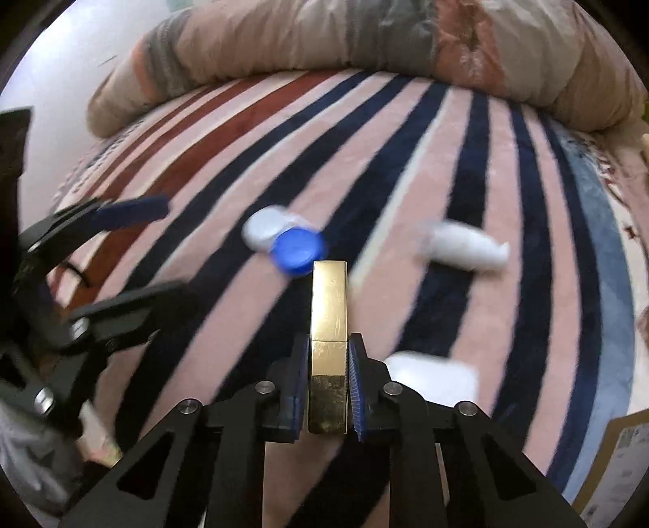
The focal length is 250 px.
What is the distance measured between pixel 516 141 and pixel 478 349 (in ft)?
0.889

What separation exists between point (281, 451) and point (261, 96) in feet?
1.514

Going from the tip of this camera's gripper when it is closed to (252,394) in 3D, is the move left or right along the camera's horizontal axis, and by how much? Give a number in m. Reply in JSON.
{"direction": "left", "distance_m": 0.025}

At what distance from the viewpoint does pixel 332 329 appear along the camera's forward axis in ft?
0.386

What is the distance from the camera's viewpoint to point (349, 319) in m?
0.133

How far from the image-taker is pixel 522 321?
11.3 centimetres

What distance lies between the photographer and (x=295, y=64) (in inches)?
14.10

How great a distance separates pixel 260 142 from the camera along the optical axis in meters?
0.240

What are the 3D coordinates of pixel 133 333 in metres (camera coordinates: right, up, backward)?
(-0.061, -0.018, -0.061)

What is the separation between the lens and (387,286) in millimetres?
139

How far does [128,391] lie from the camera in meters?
0.121

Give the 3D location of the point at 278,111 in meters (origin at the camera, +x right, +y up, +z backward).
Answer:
(-0.063, 0.227, -0.285)

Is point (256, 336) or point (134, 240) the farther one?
point (134, 240)

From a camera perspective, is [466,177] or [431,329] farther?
[466,177]

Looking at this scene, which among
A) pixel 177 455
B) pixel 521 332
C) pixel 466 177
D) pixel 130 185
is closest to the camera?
pixel 177 455

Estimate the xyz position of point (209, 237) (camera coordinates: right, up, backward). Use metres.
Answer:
(-0.089, 0.031, -0.177)

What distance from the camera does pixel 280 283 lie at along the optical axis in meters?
0.149

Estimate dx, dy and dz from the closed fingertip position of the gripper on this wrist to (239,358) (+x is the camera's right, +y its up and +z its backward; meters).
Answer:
(-0.049, -0.009, 0.000)

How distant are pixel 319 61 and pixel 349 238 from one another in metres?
0.434

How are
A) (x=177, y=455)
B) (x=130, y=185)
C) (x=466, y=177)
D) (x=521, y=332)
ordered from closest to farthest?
1. (x=177, y=455)
2. (x=521, y=332)
3. (x=466, y=177)
4. (x=130, y=185)

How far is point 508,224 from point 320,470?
0.201 metres

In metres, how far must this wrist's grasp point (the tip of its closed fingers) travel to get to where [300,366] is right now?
0.038

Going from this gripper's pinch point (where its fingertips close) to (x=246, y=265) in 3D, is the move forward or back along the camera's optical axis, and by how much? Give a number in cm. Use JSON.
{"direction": "forward", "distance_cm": 3.0}

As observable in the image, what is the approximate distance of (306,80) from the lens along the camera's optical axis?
350 millimetres

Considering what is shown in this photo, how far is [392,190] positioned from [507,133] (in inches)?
8.59

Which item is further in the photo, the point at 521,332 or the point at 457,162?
the point at 457,162

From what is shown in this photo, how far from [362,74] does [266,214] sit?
38.6 centimetres
